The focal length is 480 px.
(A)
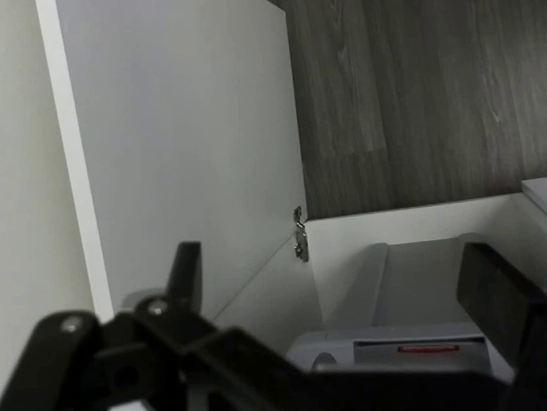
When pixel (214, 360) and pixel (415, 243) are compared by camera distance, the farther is pixel (415, 243).
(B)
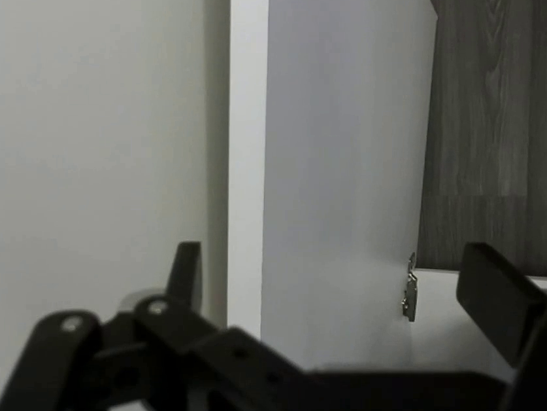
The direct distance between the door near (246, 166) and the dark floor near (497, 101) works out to 89.3 centimetres.
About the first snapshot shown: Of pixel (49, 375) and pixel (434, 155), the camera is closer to pixel (49, 375).
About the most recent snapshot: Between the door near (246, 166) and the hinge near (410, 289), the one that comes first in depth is the door.
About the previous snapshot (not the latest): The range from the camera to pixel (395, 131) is 114.9 centimetres.
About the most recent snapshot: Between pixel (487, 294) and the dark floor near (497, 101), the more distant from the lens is the dark floor near (497, 101).
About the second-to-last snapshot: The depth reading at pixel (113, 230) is 40.5 centimetres.
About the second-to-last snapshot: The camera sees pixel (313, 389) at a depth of 8.0 centimetres.
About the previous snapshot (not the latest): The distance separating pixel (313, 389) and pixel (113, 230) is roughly 35.5 centimetres.
